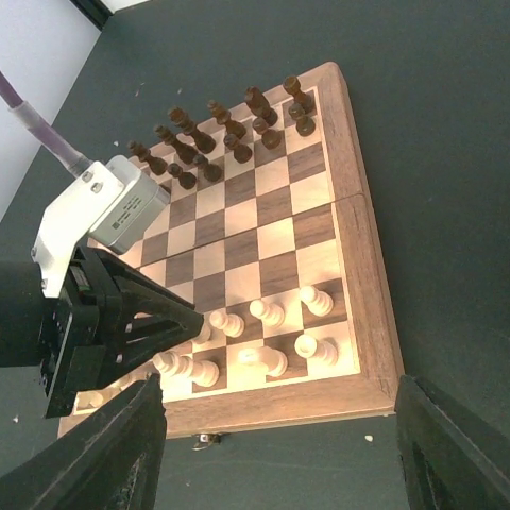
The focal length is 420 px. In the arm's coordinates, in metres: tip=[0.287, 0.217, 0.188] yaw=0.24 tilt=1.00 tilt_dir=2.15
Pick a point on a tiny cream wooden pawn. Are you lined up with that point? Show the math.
Tiny cream wooden pawn: pixel (266, 356)
Going straight down, the gripper lands at: (423, 438)
Offset right in the picture ≈ -0.079 m
Offset up in the picture ≈ 0.047 m
Picture right, in the arm's axes = (cos(yaw), sin(yaw)) = (cos(0.24), sin(0.24)) = (0.971, 0.238)
Picture up, in the arm's axes = (-sin(yaw), cos(yaw)) = (-0.238, 0.971)
Move = offset right · picture right + offset up · picture up = -0.079 · (0.971, 0.238) + 0.047 · (-0.238, 0.971) = (-0.088, 0.027) m
New position = tip + move = (0.287, 0.217) + (-0.088, 0.027) = (0.199, 0.244) m
Length of the move = √((-0.088)² + 0.027²) = 0.092 m
Lined up (within 0.02 m)? 0.092 ≥ 0.02, so no
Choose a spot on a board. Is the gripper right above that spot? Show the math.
Board: pixel (287, 223)
Going straight down, the gripper lands at: (423, 438)
Offset right in the picture ≈ -0.071 m
Offset up in the picture ≈ 0.149 m
Picture right, in the arm's axes = (cos(yaw), sin(yaw)) = (cos(0.24), sin(0.24)) = (0.971, 0.238)
Picture up, in the arm's axes = (-sin(yaw), cos(yaw)) = (-0.238, 0.971)
Move = offset right · picture right + offset up · picture up = -0.071 · (0.971, 0.238) + 0.149 · (-0.238, 0.971) = (-0.104, 0.128) m
New position = tip + move = (0.287, 0.217) + (-0.104, 0.128) = (0.183, 0.345) m
Length of the move = √((-0.104)² + 0.128²) = 0.165 m
Lined up (within 0.02 m)? 0.165 ≥ 0.02, so no
